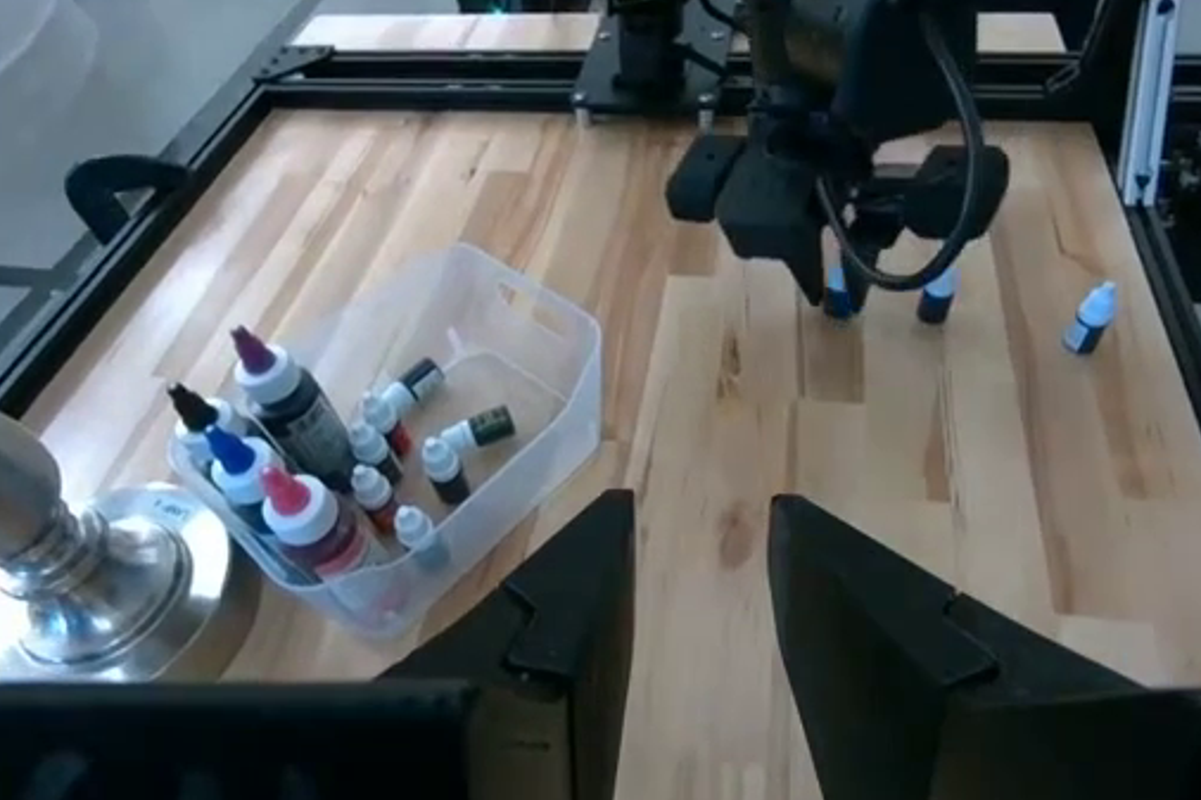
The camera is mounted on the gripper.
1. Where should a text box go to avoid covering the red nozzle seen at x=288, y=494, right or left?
right
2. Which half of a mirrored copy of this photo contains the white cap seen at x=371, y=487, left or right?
right
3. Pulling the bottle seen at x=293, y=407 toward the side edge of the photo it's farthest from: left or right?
right
